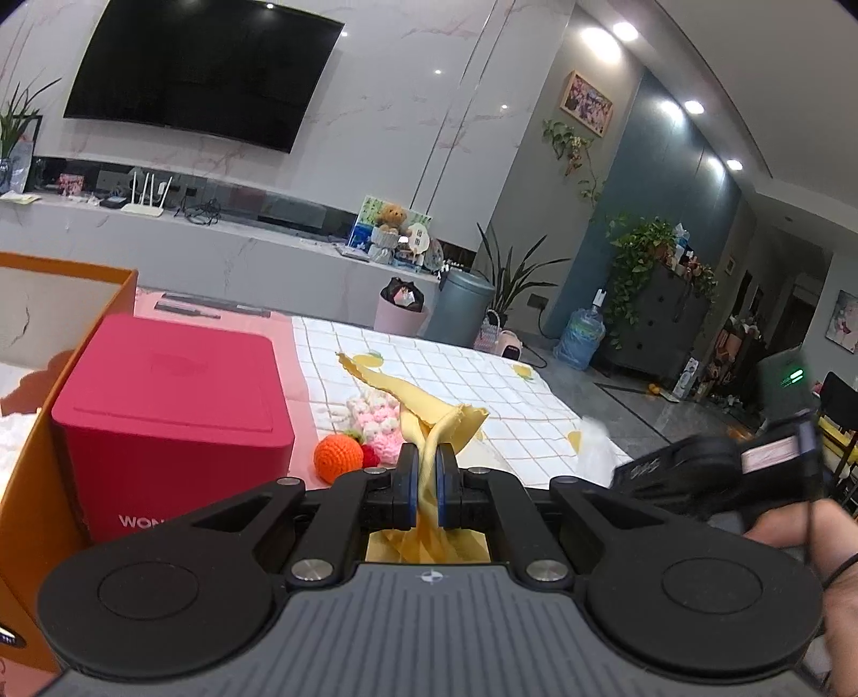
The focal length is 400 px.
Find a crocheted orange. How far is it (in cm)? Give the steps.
Location: (338, 453)
Edge pixels: (314, 467), (359, 444)
Span in pixels = sqrt((359 - 314)^2 + (467 - 444)^2) = 51 px
True span: about 4.2 cm
Depth = focal length * true span / span in pixels = 400 * 4.2 / 51 = 32.9 cm
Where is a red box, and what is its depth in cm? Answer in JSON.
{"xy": [174, 417], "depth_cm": 14.8}
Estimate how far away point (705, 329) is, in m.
4.011
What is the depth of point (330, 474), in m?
0.309
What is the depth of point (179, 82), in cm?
116.7
